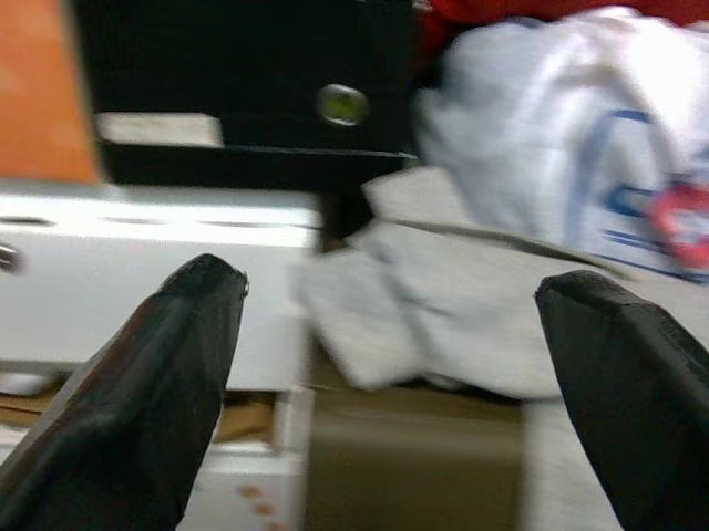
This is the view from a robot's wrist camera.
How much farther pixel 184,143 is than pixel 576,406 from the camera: 19cm.
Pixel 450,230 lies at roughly 25cm from the camera.
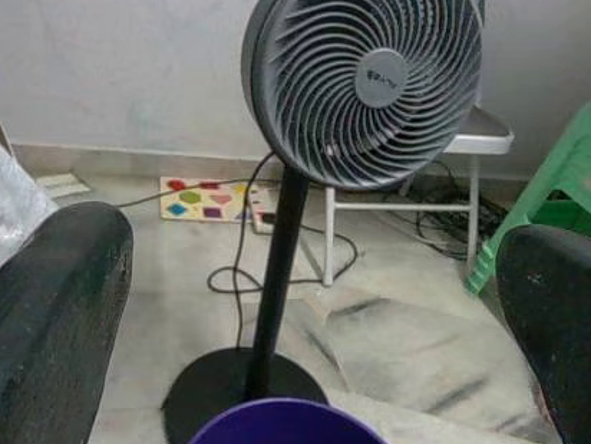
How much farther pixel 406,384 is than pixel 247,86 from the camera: 55cm.
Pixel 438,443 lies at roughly 104cm from the camera.
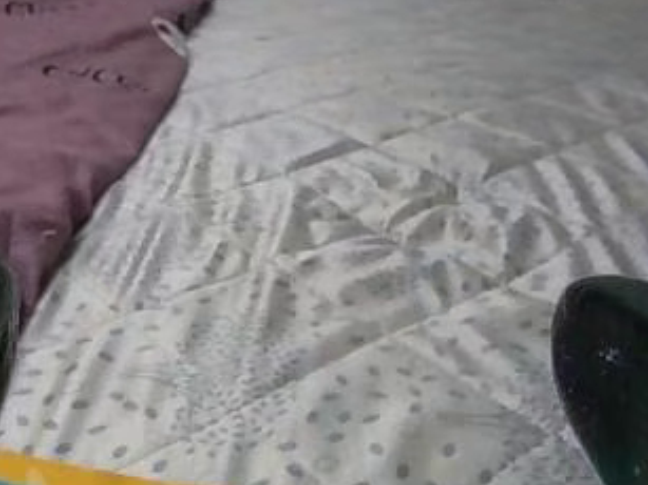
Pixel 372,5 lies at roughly 105cm from the camera.
